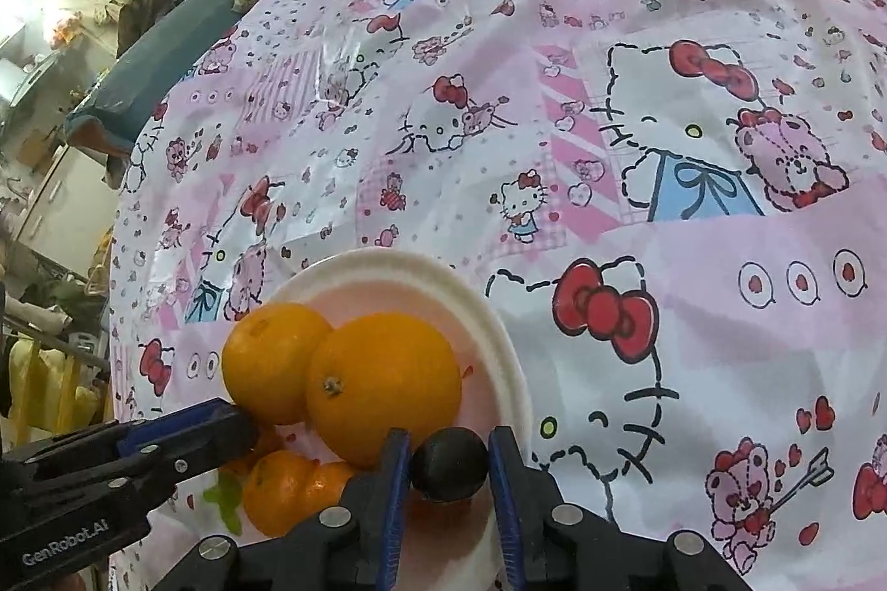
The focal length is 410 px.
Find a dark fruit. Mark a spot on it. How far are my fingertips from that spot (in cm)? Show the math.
Where the fingertips would meet: at (450, 449), depth ≈ 12.9 cm
Dark fruit: at (450, 462), depth ≈ 11.1 cm
Ahead = object depth − fingertip depth = 11.1 − 12.9 = -1.8 cm
Right of the fingertips ≈ 0.0 cm
Down from the fingertips ≈ -0.1 cm
Straight-line distance = √(ahead² + right² + down²) = √((-1.8)² + 0.0² + (-0.1)²) = 1.8 cm
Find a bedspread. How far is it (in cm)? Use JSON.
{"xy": [698, 139], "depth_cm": 14.2}
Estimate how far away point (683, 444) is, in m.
0.114
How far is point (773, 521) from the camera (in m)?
0.096
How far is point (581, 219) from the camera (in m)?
0.158
